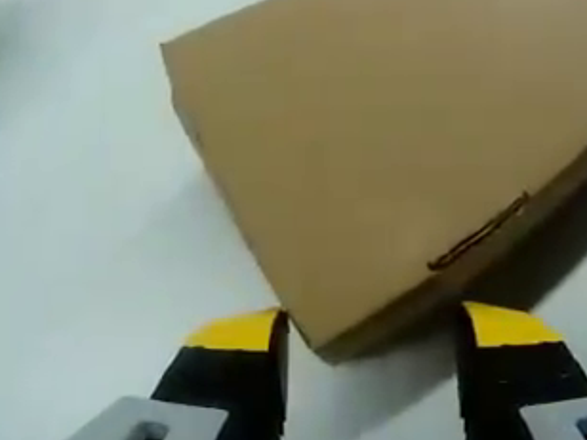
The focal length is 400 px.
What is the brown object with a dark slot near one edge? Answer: A cardboard box
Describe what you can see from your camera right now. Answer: A brown cardboard box sits at an angle on a plain white surface, running out of view at the top and right. It has a dark slit near its lower right edge and casts a shadow. My two black gripper fingers with yellow on them are at the bottom, on either side of the box's nearest corner.
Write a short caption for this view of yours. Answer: A gripper with yellow-and-black fingers reaches toward the corner of a cardboard box on a white surface.
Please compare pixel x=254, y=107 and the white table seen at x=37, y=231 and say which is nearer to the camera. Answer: Pixel x=254, y=107
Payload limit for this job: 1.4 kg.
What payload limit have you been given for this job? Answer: 1.4 kg
